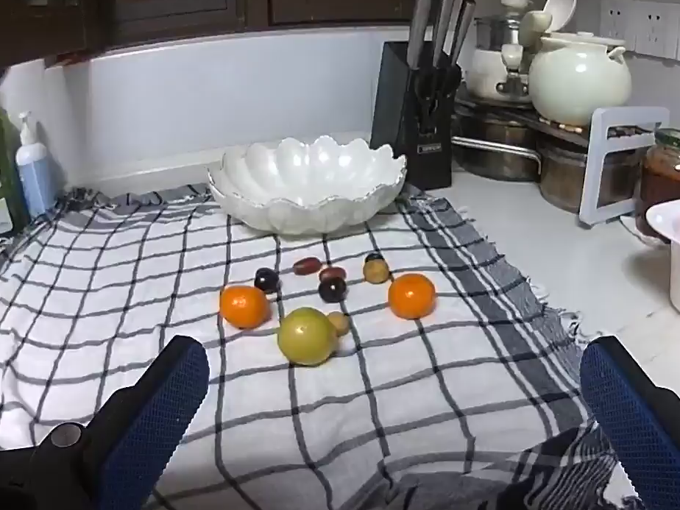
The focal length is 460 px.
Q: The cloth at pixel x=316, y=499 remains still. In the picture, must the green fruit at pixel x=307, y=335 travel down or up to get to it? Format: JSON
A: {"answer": "down"}
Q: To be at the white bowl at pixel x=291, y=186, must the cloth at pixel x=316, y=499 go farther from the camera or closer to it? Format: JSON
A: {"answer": "farther"}
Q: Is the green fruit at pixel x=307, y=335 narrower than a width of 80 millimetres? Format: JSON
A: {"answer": true}
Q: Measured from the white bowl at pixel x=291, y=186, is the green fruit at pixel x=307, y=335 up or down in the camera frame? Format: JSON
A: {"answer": "down"}
